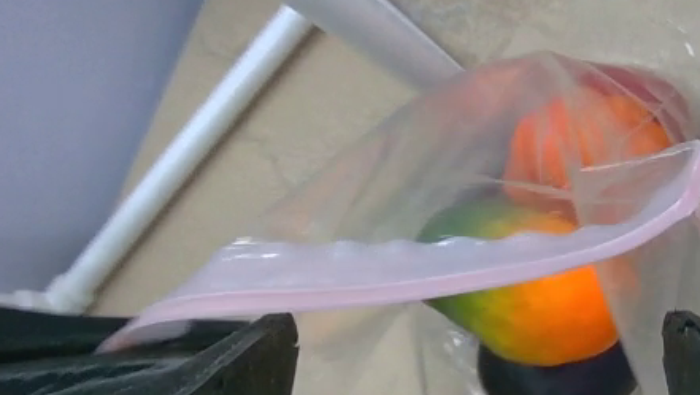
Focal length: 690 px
Prompt: Which one is closer to the lens, point (x=588, y=48) or point (x=430, y=2), in this image?
(A) point (x=430, y=2) (B) point (x=588, y=48)
Response: B

Prompt: In terms of depth, which comes first from the camera: point (x=150, y=327) or point (x=596, y=287)?
(A) point (x=596, y=287) (B) point (x=150, y=327)
Response: B

Prompt: Which one is more distant from the lens: point (x=251, y=279) or point (x=667, y=62)?
(A) point (x=251, y=279) (B) point (x=667, y=62)
Response: B

